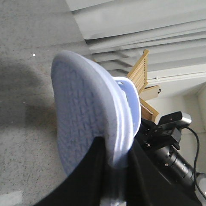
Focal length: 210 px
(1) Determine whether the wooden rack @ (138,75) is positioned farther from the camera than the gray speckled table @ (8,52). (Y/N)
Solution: Y
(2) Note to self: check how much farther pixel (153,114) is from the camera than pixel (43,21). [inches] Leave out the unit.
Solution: 14.4
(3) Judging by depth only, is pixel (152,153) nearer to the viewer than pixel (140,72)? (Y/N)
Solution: Y
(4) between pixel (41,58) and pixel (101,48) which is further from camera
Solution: pixel (101,48)
